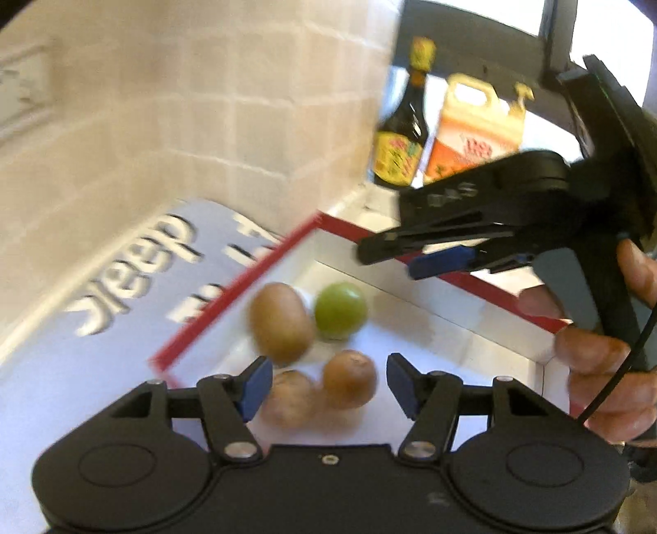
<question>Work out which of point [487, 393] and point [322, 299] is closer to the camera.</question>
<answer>Point [487, 393]</answer>
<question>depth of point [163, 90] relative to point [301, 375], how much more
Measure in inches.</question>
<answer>2.4 inches</answer>
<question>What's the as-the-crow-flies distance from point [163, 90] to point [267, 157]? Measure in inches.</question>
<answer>6.8 inches</answer>
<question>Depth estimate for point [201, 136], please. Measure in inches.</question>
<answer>11.8 inches</answer>
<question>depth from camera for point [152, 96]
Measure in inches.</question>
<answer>10.6 inches</answer>
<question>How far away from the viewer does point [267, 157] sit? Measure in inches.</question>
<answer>11.3 inches</answer>
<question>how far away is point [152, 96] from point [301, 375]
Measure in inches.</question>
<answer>13.8 inches</answer>
